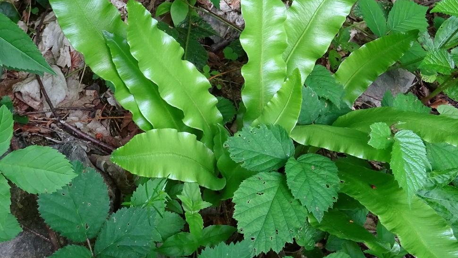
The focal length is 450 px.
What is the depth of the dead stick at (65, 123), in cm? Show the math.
Endpoints: (35, 77), (112, 151)
Physical span ≈ 15.4 cm
Span in the image = sqrt((112 - 35)^2 + (151 - 77)^2) = 107 px
Depth = focal length * physical span / span in the image = 450 * 15.4 / 107 = 64.8 cm
